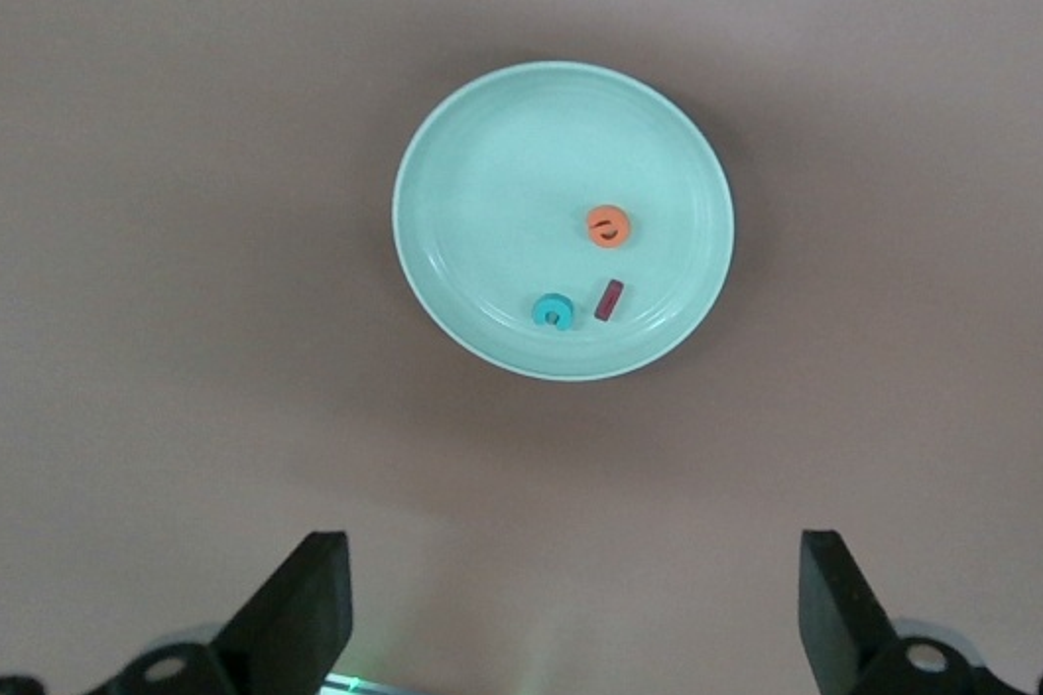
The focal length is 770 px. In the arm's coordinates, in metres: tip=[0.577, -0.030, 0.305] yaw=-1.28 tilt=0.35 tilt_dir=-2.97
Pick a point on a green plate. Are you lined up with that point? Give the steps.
Green plate: pixel (538, 142)
Going straight down, the gripper lands at: (627, 143)
Error right in the image ≈ -0.052 m
Error up in the image ≈ 0.001 m
Image right, in the arm's axes = (cos(yaw), sin(yaw)) = (cos(-1.28), sin(-1.28)) = (0.287, -0.958)
Image up, in the arm's axes = (-sin(yaw), cos(yaw)) = (0.958, 0.287)
Move = error right × image right + error up × image up = -0.052 × (0.287, -0.958) + 0.001 × (0.958, 0.287) = (-0.014, 0.050) m
New position = tip + move = (0.577, -0.030) + (-0.014, 0.050) = (0.563, 0.020) m
Length of the move = √((-0.014)² + 0.050²) = 0.052 m
Lined up (within 0.02 m)? 0.052 ≥ 0.02, so no
